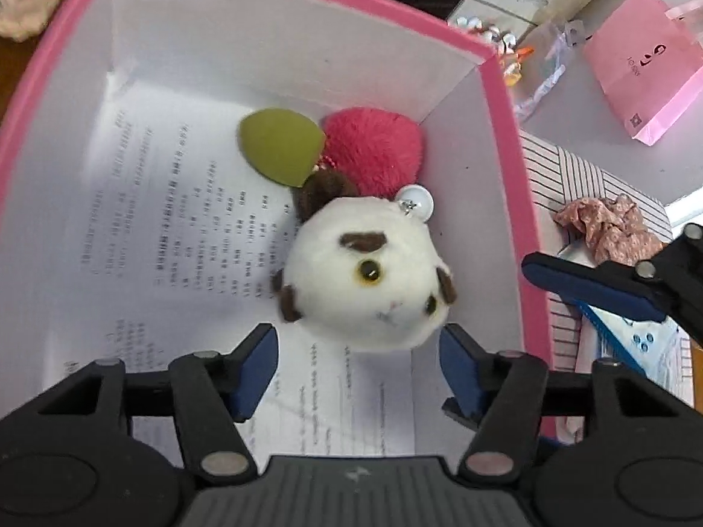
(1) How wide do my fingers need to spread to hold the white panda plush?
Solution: Approximately 8 centimetres.
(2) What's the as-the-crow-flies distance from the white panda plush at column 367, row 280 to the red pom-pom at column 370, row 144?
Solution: Approximately 10 centimetres.
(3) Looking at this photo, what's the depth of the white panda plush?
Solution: Approximately 18 centimetres.
